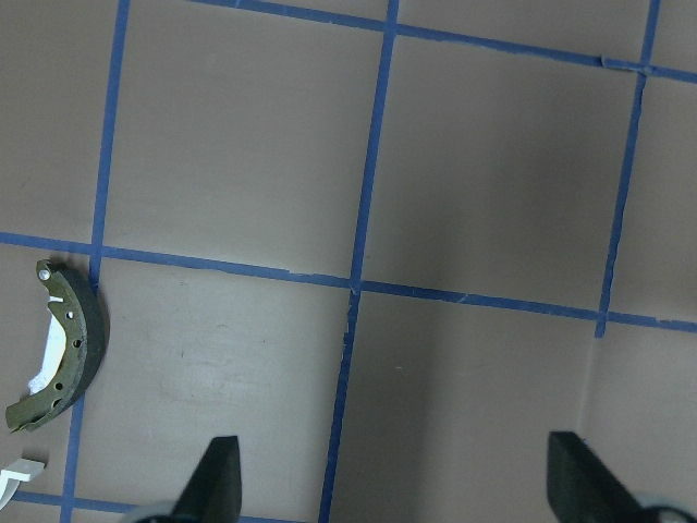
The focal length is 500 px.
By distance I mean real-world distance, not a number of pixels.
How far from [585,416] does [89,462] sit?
47.6 cm

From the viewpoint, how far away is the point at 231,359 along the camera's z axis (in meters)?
0.473

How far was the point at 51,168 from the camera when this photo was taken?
17.91 inches

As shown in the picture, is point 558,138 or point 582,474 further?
point 558,138

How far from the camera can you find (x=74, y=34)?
449 millimetres

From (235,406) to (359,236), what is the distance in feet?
0.650

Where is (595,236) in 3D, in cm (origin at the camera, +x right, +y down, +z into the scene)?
(23.4, -2.6, 48.5)

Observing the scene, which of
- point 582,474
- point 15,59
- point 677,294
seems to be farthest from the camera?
point 677,294

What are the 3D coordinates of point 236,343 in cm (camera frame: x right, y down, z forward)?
(-10.7, 7.5, 47.3)

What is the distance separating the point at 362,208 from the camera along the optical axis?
47.2 centimetres

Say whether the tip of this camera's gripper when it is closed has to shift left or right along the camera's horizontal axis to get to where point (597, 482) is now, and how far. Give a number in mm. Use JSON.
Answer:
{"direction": "right", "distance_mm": 45}

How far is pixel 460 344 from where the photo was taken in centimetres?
48.4

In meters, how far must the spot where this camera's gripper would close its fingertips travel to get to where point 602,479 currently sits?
0.063

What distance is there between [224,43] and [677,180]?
0.447 meters

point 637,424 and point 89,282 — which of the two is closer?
point 89,282

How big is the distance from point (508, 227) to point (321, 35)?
0.248 m

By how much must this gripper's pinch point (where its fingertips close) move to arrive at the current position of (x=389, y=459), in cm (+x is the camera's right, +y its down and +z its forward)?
(2.4, 13.1, 32.6)

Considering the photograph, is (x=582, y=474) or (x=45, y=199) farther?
(x=45, y=199)

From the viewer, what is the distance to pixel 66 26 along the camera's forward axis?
449mm

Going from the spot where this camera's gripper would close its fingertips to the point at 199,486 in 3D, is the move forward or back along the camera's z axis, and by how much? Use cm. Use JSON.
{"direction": "back", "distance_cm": 4.3}

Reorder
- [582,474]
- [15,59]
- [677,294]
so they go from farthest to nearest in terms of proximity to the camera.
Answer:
[677,294]
[15,59]
[582,474]

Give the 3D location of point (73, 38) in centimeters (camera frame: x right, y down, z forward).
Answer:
(-24.8, -20.1, 45.0)

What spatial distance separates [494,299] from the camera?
0.483 m

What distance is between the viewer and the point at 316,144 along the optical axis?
18.36 inches

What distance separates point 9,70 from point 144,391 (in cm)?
31.4

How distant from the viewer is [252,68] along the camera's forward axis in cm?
45.9

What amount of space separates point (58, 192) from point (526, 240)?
17.13 inches
